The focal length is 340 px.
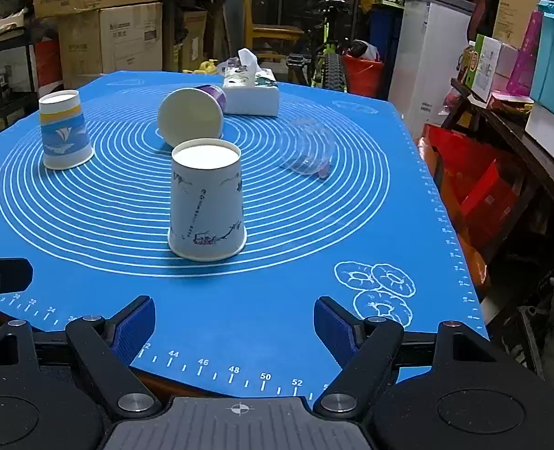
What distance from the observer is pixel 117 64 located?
1096 mm

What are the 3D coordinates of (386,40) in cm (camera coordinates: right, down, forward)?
(77.0, -123.7, 202.1)

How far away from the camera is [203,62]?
1.794 m

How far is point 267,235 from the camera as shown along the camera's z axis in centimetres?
30.2

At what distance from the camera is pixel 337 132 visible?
517 mm

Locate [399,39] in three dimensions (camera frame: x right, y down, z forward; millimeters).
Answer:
(803, -1164, 1865)

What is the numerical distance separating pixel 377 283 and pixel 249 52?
0.422m

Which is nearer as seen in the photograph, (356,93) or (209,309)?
(209,309)

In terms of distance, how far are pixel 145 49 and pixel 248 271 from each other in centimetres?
132.3

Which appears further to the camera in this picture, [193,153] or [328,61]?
[328,61]

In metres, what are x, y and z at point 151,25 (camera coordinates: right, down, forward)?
(-0.500, -0.835, 1.194)

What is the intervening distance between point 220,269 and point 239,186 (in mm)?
66

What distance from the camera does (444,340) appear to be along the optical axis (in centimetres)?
8.3

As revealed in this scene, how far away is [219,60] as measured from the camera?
203.4 centimetres

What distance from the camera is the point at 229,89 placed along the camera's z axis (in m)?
0.501

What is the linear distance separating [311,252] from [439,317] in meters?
0.120

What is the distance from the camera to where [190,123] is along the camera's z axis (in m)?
0.391

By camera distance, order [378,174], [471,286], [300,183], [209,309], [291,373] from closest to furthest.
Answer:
[291,373] → [209,309] → [471,286] → [300,183] → [378,174]

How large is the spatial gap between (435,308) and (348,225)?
117 millimetres

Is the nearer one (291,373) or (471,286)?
(291,373)

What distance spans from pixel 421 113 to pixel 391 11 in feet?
2.933

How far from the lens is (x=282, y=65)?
8.801ft

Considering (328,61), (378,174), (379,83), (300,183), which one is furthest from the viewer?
(379,83)
